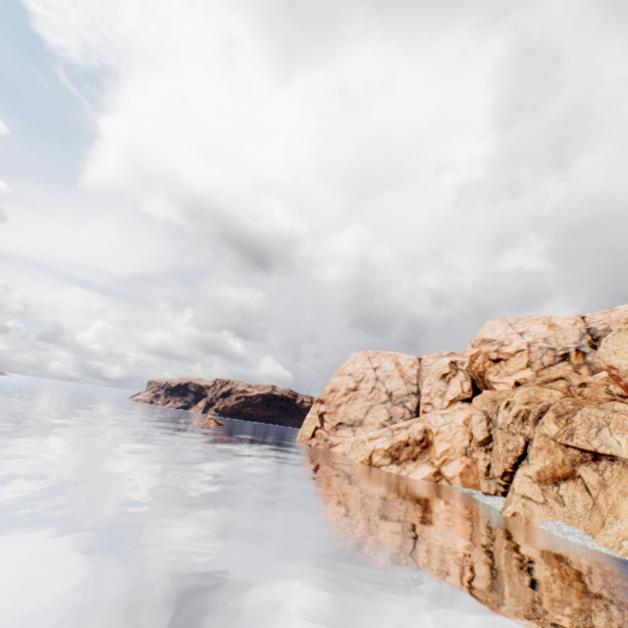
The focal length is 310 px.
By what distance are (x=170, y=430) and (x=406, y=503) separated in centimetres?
4832

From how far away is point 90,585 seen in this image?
476 inches

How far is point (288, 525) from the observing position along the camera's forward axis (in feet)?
69.7

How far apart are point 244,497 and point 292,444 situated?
4607 centimetres

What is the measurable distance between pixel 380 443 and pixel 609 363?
34.8 meters

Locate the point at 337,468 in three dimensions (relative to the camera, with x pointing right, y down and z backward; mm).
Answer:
(3415, 22887, -46500)

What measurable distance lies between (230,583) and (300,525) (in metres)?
8.94

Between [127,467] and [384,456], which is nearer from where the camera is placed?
[127,467]

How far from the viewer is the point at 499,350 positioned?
60.0m

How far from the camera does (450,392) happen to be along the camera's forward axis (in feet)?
208

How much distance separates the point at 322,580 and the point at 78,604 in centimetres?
981

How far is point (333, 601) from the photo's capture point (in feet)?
43.8

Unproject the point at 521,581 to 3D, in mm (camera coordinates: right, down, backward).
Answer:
(11876, 15302, -17969)

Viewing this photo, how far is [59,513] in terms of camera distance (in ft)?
58.3

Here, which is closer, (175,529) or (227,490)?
(175,529)

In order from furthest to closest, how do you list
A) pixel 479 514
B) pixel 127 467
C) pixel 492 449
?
pixel 492 449 → pixel 479 514 → pixel 127 467

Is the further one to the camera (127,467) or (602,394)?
(602,394)

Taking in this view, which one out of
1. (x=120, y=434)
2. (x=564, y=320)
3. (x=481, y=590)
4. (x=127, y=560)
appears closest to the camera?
(x=127, y=560)

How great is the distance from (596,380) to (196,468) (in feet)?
179

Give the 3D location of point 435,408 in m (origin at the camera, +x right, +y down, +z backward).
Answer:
(24.82, 19.39, -64.31)

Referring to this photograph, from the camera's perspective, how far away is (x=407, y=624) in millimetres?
12555

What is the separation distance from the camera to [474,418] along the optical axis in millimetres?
43531

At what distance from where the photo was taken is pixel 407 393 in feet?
261
